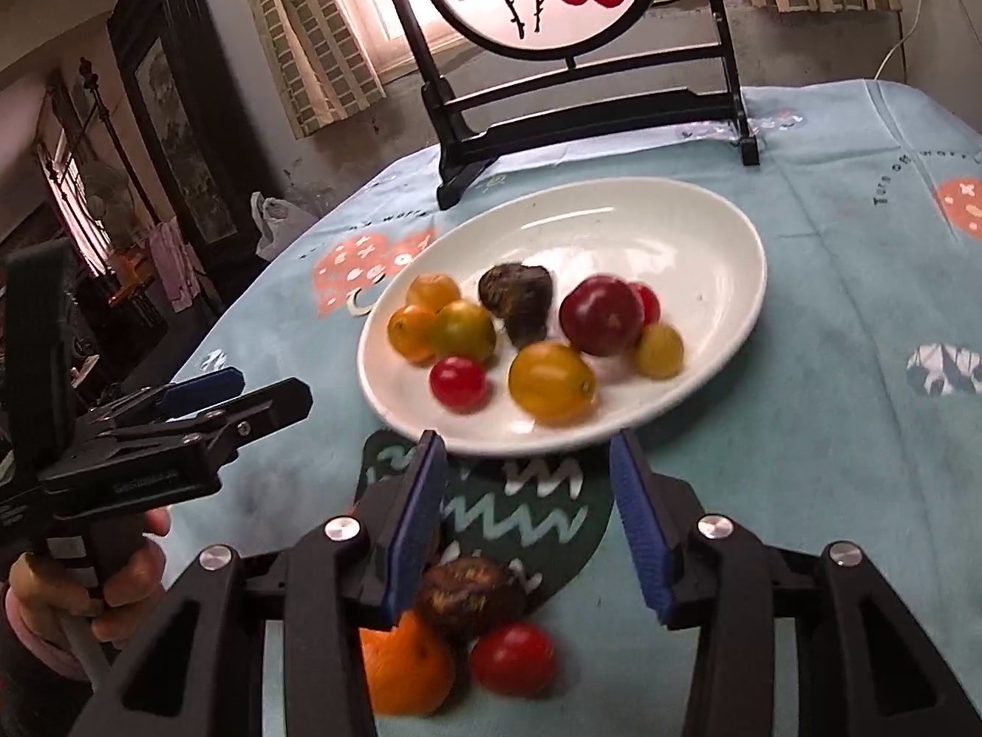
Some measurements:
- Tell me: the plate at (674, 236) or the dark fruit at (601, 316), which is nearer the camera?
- The dark fruit.
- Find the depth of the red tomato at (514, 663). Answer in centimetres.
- 12.2 centimetres.
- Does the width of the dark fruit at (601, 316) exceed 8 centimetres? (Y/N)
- N.
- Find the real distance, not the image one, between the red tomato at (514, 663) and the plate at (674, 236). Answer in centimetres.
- 27.4 centimetres.
